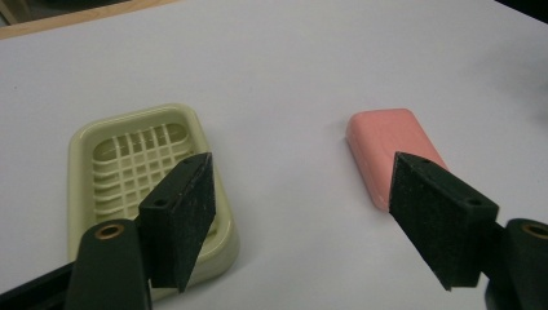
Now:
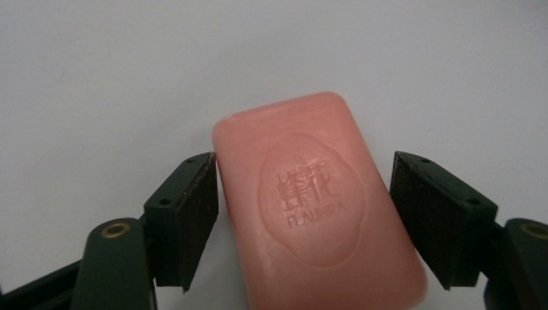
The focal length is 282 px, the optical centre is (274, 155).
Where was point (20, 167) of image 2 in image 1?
[236, 129]
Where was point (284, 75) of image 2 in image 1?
[371, 104]
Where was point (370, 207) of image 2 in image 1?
[428, 152]
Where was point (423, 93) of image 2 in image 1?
[444, 122]
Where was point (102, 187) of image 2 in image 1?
[282, 143]
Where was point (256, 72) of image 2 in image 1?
[355, 101]
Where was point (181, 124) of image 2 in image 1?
[319, 120]
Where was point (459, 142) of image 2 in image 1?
[465, 146]
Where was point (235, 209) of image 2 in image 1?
[368, 148]
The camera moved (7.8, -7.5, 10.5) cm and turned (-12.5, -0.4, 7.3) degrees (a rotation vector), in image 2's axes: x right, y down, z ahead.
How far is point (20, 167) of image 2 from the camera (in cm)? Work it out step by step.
Same point in image 1: (236, 129)
Lens distortion: small
With the camera's turn undone = (236, 129) rotated by (12.5, 0.4, -7.3) degrees = (229, 70)
Parallax in x = 229 - 20 = 209 px
Pixels from centre = 229 - 274 = -45 px
Depth = (focal length * move right - pixels from centre * move ahead) / parallax = (282 * 7.8 - (-45) * 10.5) / 209 = (2199.6 - (-472.5)) / 209 = 2672.1 / 209 = 12.8 cm
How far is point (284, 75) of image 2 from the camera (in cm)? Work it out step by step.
Same point in image 1: (371, 104)
Lens distortion: small
With the camera's turn undone = (371, 104) rotated by (12.5, 0.4, -7.3) degrees = (368, 23)
Parallax in x = 368 - 284 = 84 px
Pixels from centre = 368 - 274 = 94 px
Depth = (focal length * move right - pixels from centre * move ahead) / parallax = (282 * 7.8 - 94 * 10.5) / 84 = (2199.6 - 987) / 84 = 1212.6 / 84 = 14.4 cm
